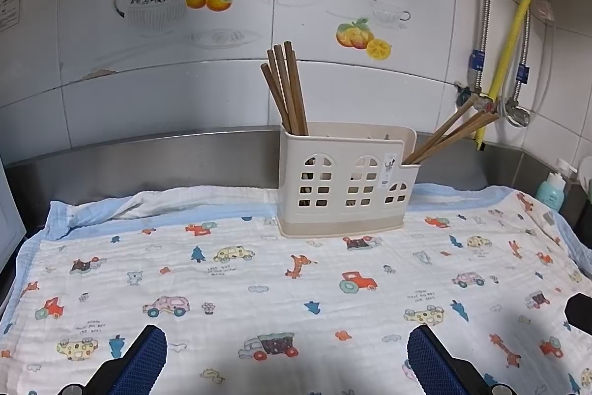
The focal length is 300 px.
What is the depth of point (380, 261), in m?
0.38
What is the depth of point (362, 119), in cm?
48.0
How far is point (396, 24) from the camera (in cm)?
38.1
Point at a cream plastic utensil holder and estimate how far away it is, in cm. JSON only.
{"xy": [345, 181], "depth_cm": 36.7}
